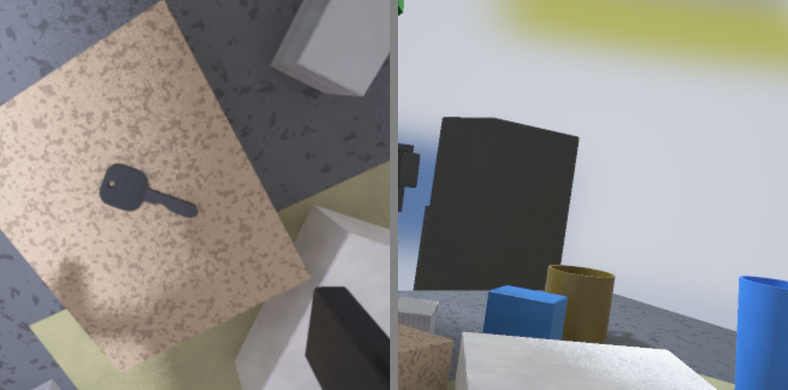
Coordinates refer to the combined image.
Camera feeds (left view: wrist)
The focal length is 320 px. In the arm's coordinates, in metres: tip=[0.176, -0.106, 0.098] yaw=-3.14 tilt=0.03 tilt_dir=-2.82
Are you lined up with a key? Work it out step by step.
Key: pixel (138, 192)
Going straight down, the gripper lands at: (141, 204)
Offset right in the image ≈ -0.001 m
Offset up in the image ≈ 0.007 m
Image right, in the arm's axes = (cos(yaw), sin(yaw)) = (cos(-3.14), sin(-3.14)) = (-1.000, -0.002)
Image up, in the arm's axes = (-sin(yaw), cos(yaw)) = (0.002, -1.000)
Move = offset right * image right + offset up * image up = -0.001 * (-1.000, -0.002) + 0.007 * (0.002, -1.000) = (0.001, -0.007) m
Target = tip + move = (0.176, -0.106) + (0.001, -0.007) = (0.177, -0.113) m
Length of the move = sqrt(0.001^2 + (-0.007)^2) = 0.007 m
Lined up (within 0.02 m)? 0.007 < 0.02, so yes
